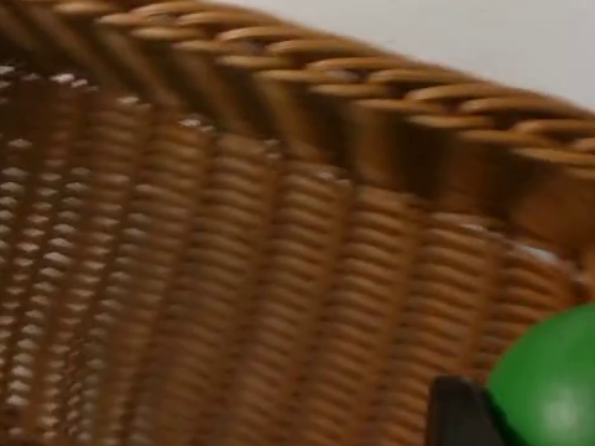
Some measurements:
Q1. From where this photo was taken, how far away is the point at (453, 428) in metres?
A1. About 0.098 m from the camera.

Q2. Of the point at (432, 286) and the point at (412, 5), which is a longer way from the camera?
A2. Farther: the point at (412, 5)

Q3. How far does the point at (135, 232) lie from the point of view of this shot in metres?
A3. The point at (135, 232) sits about 0.315 m away.

